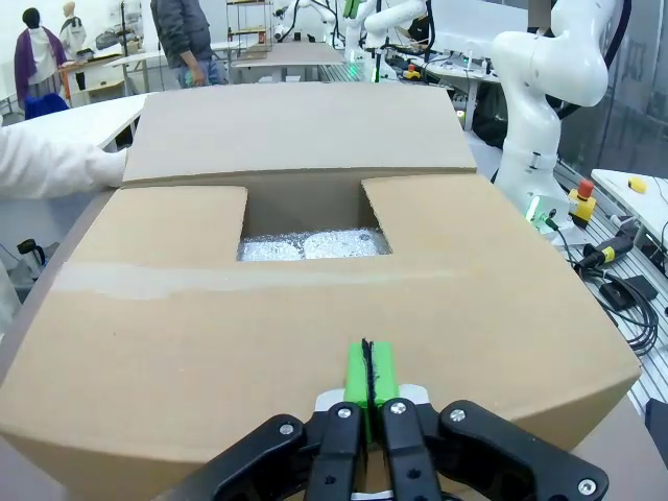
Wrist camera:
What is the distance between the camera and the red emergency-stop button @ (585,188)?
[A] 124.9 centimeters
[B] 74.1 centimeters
[B] 74.1 centimeters
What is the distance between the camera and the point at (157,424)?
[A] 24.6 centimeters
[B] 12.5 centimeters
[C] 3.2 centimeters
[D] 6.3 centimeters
[B] 12.5 centimeters
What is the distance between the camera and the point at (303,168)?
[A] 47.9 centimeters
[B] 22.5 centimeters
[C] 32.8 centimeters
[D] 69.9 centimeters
[C] 32.8 centimeters
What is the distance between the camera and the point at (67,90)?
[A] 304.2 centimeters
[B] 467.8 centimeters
[A] 304.2 centimeters
